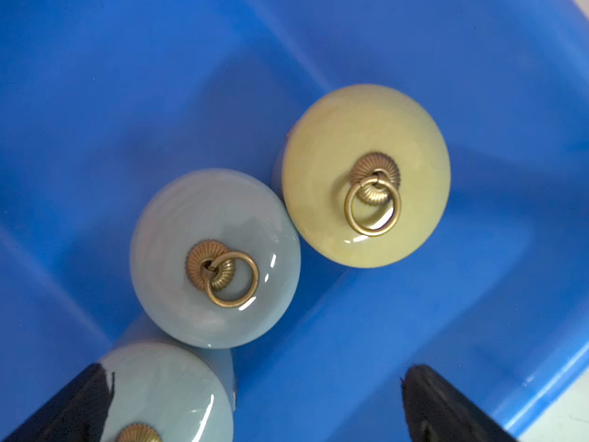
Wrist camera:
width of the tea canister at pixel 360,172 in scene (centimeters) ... 8
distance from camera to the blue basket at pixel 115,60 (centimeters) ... 23
